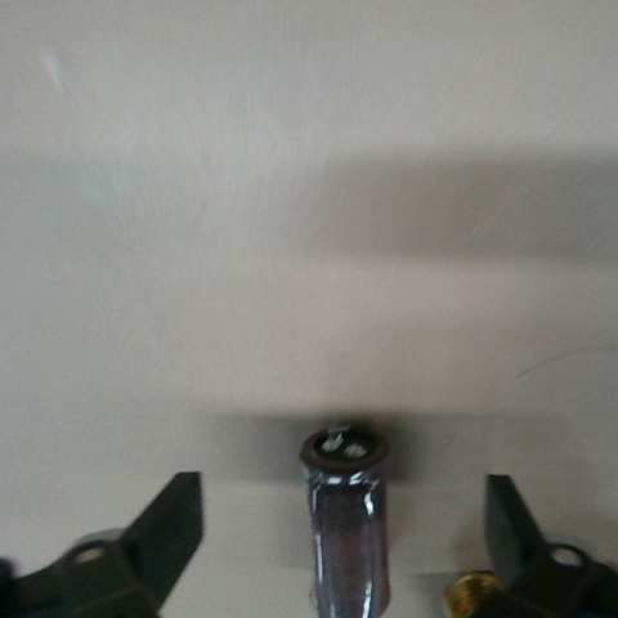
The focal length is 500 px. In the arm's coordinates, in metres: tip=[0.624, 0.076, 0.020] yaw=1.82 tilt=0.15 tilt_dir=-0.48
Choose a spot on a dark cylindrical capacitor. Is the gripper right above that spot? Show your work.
Dark cylindrical capacitor: at (343, 523)
Spot straight below the gripper: (343, 503)
Gap right in the image ≈ 0.000 m
Gap up in the image ≈ -0.003 m
Image right, in the arm's axes = (cos(yaw), sin(yaw)) = (cos(1.82), sin(1.82)) = (-0.247, 0.969)
Image up, in the arm's axes = (-sin(yaw), cos(yaw)) = (-0.969, -0.247)
Move = gap right × image right + gap up × image up = 0.000 × (-0.247, 0.969) + (-0.003) × (-0.969, -0.247) = (0.003, 0.001) m
Goal = tip + move = (0.624, 0.076) + (0.003, 0.001) = (0.627, 0.077) m
Distance to move = √(0.003² + 0.001²) = 0.003 m
Lined up (within 0.02 m)? 0.003 < 0.02, so yes
